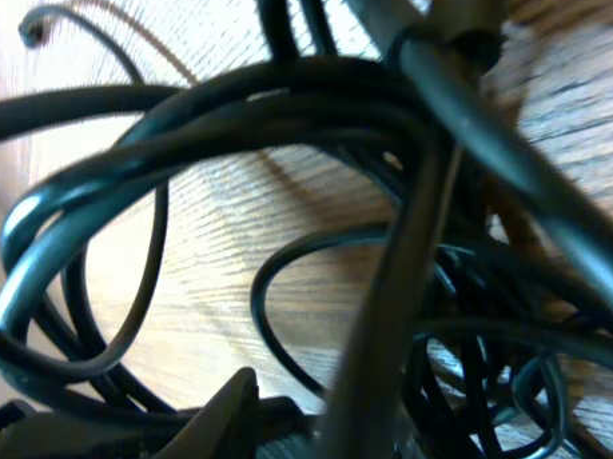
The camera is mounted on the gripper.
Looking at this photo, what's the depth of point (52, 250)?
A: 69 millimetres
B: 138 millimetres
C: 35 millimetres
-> A: 69 millimetres
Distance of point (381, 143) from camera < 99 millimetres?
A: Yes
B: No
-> A: Yes
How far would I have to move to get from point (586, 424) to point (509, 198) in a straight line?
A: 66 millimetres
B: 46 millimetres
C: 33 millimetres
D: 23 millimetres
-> B: 46 millimetres
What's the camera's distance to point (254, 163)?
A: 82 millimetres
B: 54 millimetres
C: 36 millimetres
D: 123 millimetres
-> D: 123 millimetres
